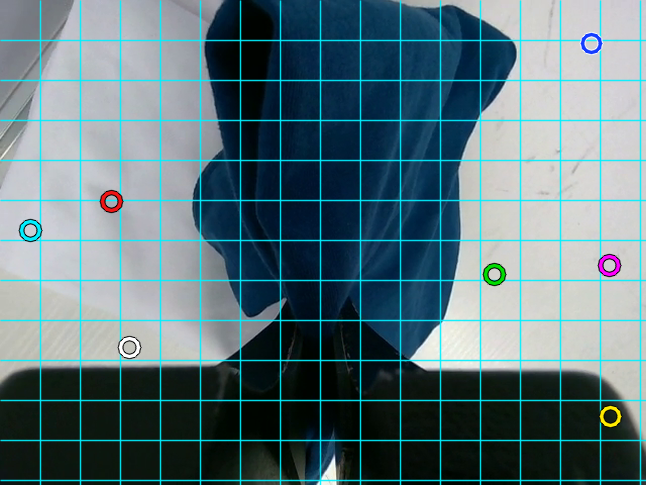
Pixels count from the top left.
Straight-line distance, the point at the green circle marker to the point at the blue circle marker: 16.9 cm.
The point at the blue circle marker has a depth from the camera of 26.3 cm.
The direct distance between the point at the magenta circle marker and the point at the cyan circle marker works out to 41.8 cm.
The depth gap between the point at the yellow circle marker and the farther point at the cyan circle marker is 21.8 cm.
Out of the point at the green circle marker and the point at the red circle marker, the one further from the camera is the point at the green circle marker.
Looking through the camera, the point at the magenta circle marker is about 31.1 cm away.
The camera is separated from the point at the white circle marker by 28.1 cm.
